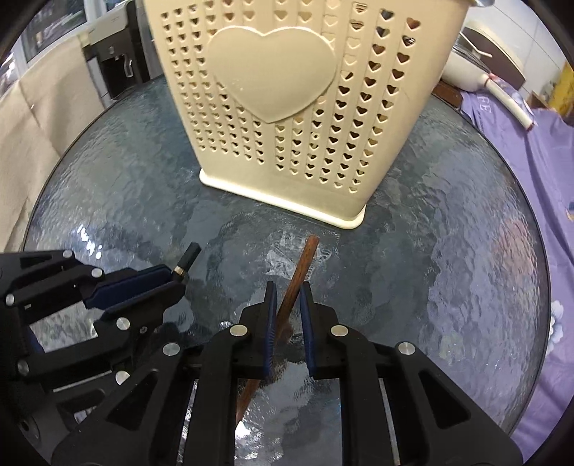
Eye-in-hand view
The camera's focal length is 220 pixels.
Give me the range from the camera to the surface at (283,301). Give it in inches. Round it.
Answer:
5
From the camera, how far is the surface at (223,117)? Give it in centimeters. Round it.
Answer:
11
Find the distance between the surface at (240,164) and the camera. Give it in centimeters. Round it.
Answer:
14
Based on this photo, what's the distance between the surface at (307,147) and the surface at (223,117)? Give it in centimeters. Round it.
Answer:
5
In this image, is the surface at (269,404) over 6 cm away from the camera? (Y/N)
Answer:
Y
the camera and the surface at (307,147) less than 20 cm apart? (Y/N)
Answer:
Y
